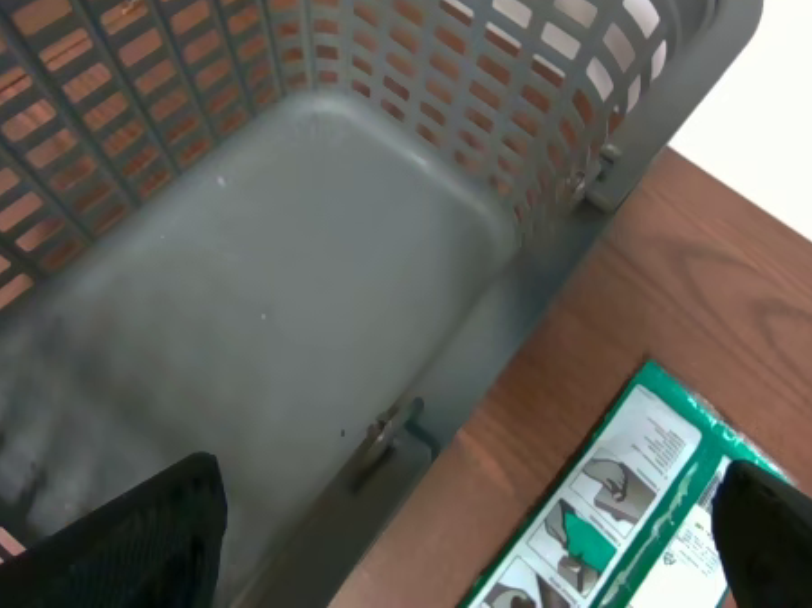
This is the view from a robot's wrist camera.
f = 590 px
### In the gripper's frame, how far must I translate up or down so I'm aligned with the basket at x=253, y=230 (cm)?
Down by 8.6 cm.

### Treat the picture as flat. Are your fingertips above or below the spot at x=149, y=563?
Above.

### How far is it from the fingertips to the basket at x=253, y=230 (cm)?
39.1 cm.

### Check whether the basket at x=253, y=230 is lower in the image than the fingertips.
No.

